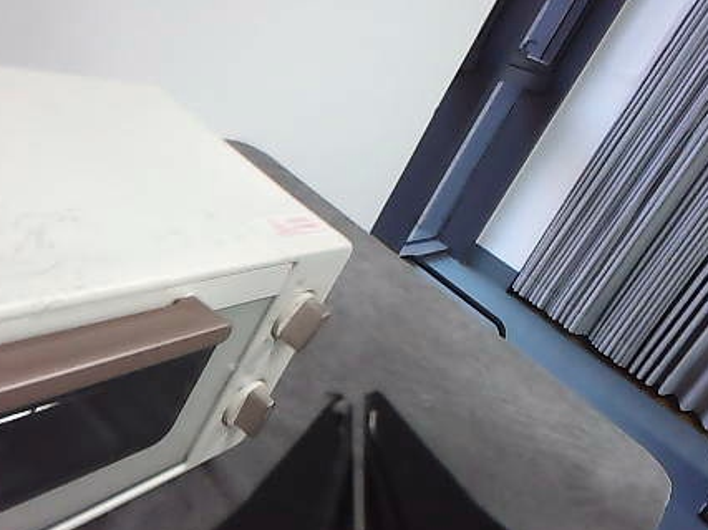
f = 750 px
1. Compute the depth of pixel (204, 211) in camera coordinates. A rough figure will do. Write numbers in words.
Forty-three centimetres.
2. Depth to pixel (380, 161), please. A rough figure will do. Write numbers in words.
One hundred sixty-seven centimetres.
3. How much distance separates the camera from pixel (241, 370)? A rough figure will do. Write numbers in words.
Forty-eight centimetres.
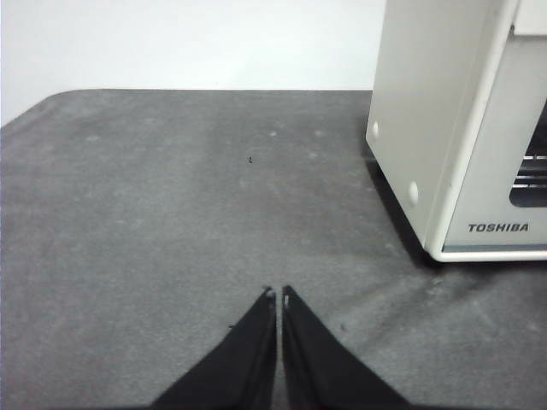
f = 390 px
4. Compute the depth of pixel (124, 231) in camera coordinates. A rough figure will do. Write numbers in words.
Thirty-five centimetres.
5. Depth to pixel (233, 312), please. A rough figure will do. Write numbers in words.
Twenty-seven centimetres.
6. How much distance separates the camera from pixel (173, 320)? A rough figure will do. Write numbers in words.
Twenty-six centimetres.
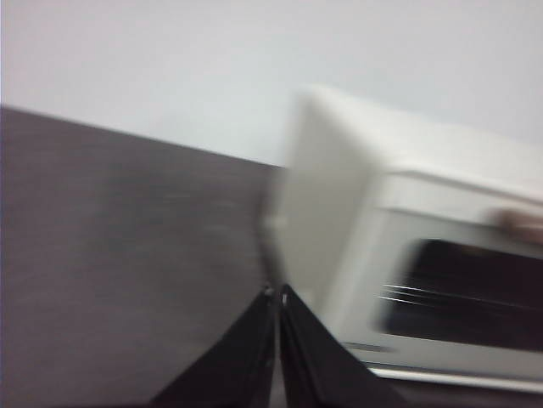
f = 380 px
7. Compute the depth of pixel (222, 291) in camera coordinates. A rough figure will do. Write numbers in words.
Forty centimetres.
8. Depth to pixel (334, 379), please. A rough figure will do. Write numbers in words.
Seven centimetres.
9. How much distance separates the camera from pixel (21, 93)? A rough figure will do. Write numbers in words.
Sixty-three centimetres.
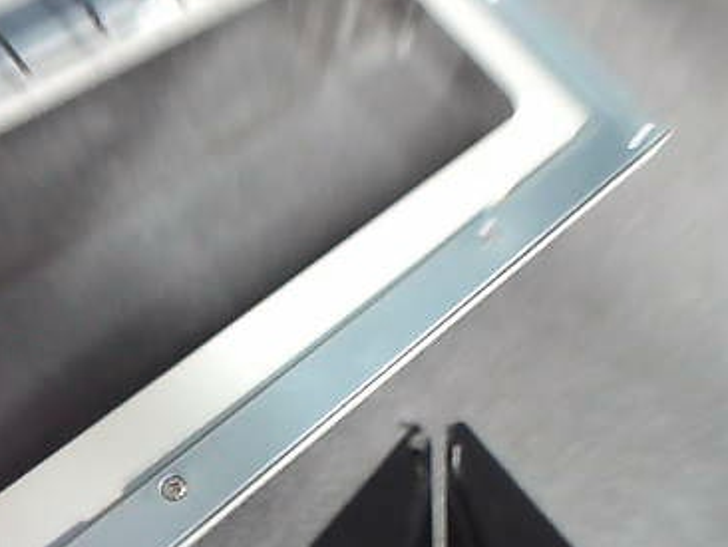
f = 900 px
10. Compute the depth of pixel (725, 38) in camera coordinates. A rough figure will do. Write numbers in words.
Forty-two centimetres.
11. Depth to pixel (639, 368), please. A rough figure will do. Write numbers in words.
Thirty-four centimetres.
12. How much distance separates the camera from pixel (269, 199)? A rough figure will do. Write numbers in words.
Thirty-three centimetres.
